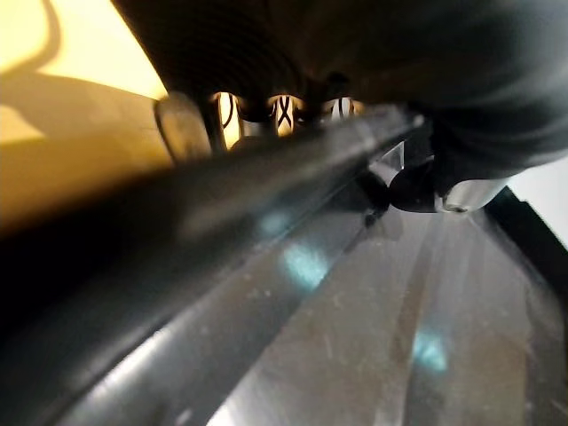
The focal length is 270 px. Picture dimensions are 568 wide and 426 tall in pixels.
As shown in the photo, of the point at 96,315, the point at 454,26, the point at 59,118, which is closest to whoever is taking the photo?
the point at 454,26

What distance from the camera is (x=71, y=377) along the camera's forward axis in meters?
0.063

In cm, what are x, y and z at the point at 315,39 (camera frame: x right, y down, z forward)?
(0.5, -4.2, 6.2)

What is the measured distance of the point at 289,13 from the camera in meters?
0.061

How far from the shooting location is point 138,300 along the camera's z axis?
0.072 meters

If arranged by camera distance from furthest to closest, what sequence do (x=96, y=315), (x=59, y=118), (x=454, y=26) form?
1. (x=59, y=118)
2. (x=96, y=315)
3. (x=454, y=26)

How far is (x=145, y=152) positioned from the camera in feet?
0.308

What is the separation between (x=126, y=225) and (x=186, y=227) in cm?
1.4

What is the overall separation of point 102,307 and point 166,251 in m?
0.019

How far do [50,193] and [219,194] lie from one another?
0.048m

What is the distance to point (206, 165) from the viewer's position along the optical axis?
77 mm

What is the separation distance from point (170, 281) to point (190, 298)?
15 mm

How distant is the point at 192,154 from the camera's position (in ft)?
0.333

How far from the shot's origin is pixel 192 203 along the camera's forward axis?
0.240 ft

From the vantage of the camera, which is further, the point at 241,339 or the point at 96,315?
the point at 241,339

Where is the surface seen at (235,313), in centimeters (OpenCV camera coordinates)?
(-2.3, 3.6, 10.6)

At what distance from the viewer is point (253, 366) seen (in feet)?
0.358

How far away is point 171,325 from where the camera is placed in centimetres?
8.7

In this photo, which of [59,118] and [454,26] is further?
[59,118]

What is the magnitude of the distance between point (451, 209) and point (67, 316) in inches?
4.48

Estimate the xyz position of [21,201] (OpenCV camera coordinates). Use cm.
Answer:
(-7.3, -0.5, 7.1)

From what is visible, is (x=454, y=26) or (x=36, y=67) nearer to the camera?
(x=454, y=26)
